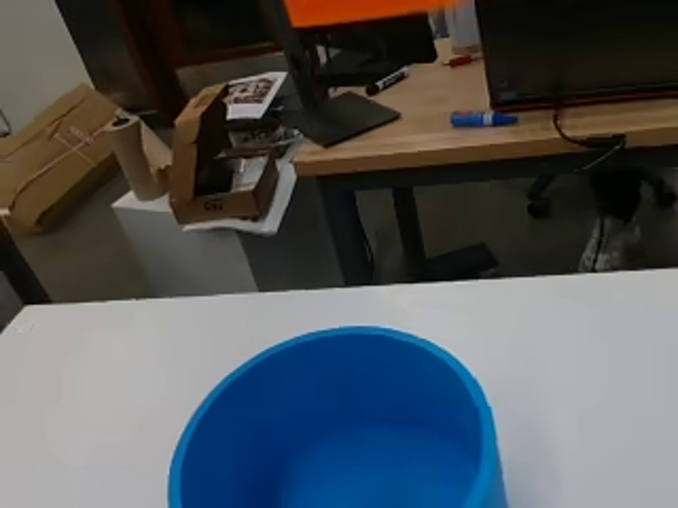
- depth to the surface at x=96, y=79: 11.7 ft
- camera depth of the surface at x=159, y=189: 5.2 ft
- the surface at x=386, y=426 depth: 1.4 ft
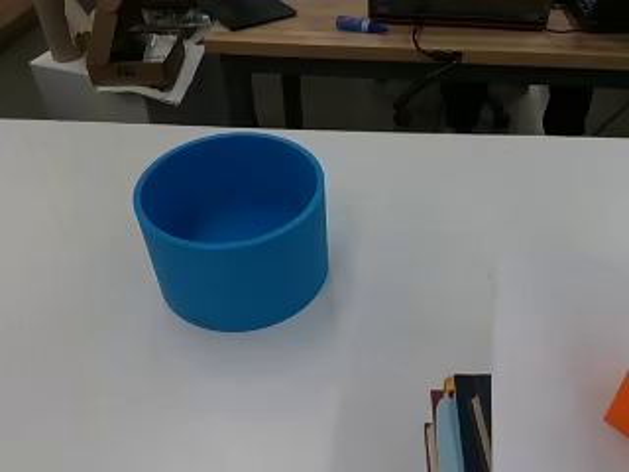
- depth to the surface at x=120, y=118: 5.5 ft
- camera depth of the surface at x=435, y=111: 8.0 ft
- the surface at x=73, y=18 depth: 5.1 ft
